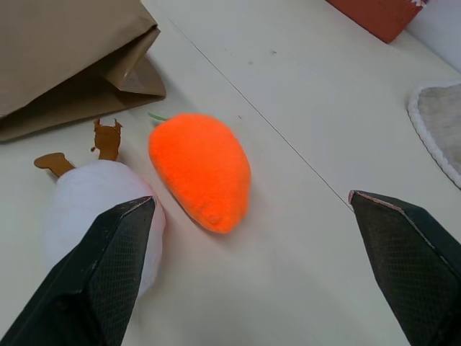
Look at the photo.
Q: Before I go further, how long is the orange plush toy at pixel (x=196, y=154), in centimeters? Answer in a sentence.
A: Lengthwise, the orange plush toy at pixel (x=196, y=154) comes in at around 8.8 cm.
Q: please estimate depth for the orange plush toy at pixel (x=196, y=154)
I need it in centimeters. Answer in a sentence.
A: From where the picture was taken, the orange plush toy at pixel (x=196, y=154) is about 19.5 cm away.
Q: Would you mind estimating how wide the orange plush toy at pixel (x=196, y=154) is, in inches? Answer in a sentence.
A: Side to side, the width of the orange plush toy at pixel (x=196, y=154) is about 2.3 in.
